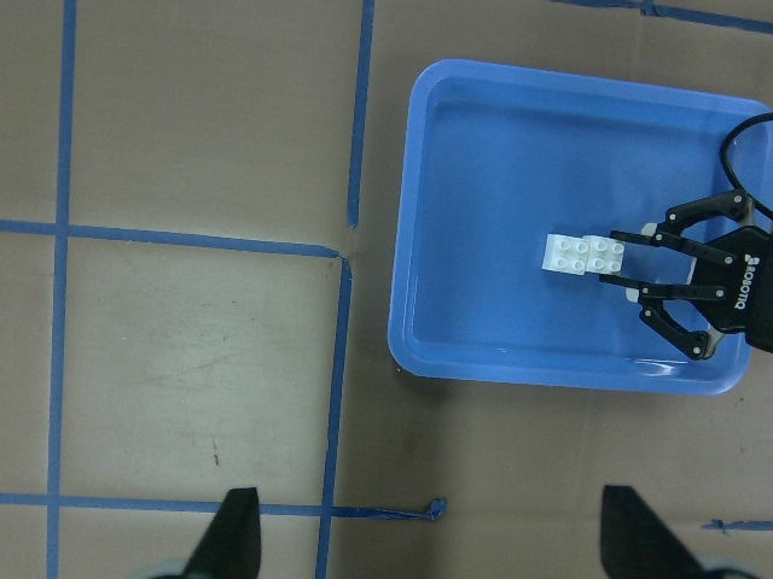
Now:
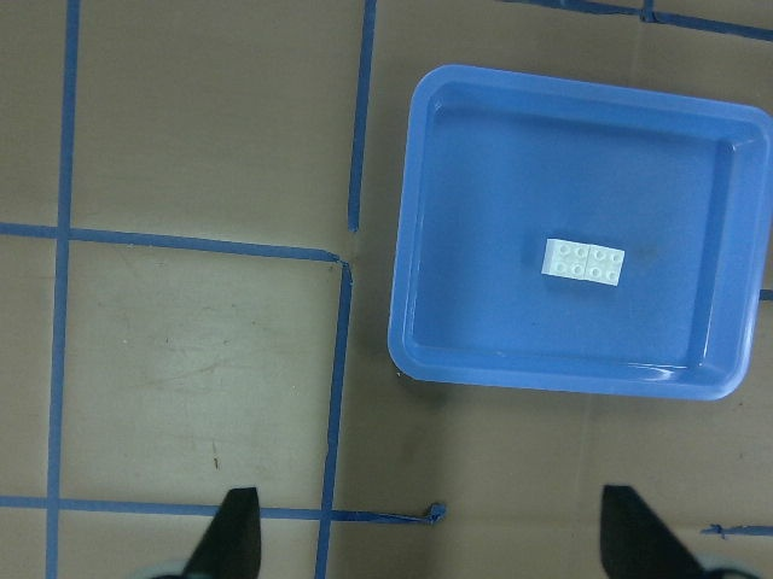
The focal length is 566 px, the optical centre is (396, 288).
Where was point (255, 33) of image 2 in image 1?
[253, 28]
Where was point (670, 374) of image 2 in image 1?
[671, 369]
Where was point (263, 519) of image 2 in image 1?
[264, 515]
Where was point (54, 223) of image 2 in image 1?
[53, 220]
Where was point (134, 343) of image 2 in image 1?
[133, 340]
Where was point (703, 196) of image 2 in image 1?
[704, 190]
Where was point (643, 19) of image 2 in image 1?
[643, 13]
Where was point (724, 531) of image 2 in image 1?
[725, 526]
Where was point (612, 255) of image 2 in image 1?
[614, 245]
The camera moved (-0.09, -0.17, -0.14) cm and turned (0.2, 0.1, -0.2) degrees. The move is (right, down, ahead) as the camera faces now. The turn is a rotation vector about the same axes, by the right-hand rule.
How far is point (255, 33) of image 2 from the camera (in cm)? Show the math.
Same point in image 1: (253, 28)
Lens distortion: small
With the camera's turn undone = (253, 28) rotated by (-0.2, -0.1, 0.2) degrees = (253, 30)
Shift in y = 30 - 33 = -3 px, too small to triangulate
Depth ≈ 44.5 cm
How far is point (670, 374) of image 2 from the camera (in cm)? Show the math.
Same point in image 1: (671, 369)
Lens distortion: small
With the camera's turn undone = (671, 369) rotated by (-0.2, -0.1, 0.2) degrees = (670, 372)
Shift in y = 372 - 374 = -2 px, too small to triangulate
Depth ≈ 49.8 cm
